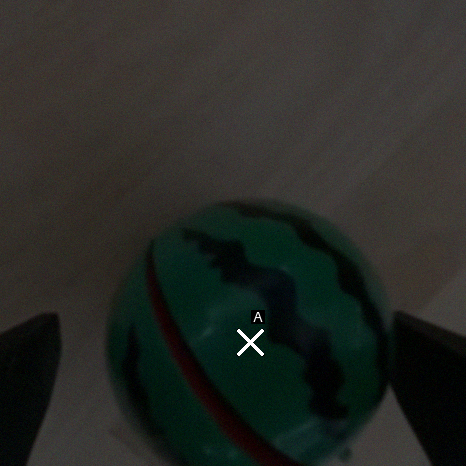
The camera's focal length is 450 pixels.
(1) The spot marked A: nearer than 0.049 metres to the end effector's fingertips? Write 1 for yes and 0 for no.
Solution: 1
